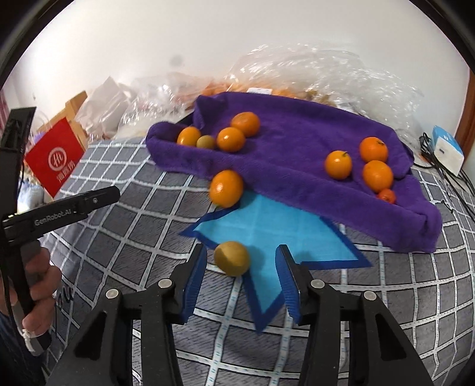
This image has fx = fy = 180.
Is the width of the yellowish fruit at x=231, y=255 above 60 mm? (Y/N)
N
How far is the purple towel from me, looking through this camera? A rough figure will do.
About 257 mm
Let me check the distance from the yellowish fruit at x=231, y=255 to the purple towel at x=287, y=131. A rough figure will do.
About 210 mm
